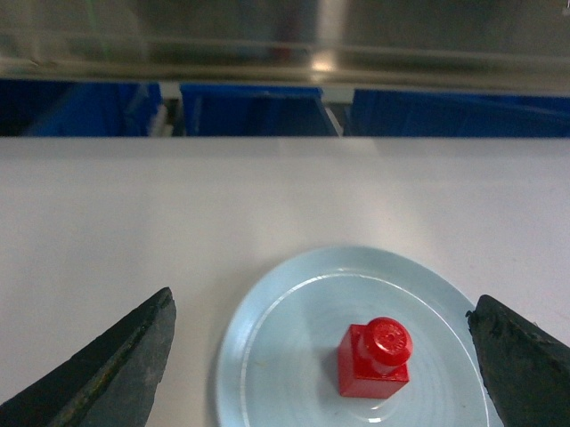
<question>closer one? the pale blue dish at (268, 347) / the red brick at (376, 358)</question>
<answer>That's the red brick.</answer>
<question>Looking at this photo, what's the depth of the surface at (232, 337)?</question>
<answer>About 21.7 centimetres from the camera.</answer>
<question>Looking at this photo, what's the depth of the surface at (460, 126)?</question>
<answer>62.1 centimetres, roughly.</answer>
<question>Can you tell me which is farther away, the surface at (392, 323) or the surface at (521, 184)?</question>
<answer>It's the surface at (521, 184).</answer>
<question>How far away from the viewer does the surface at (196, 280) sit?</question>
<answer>About 26.3 centimetres.</answer>
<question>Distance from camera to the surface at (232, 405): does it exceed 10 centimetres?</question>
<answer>yes</answer>
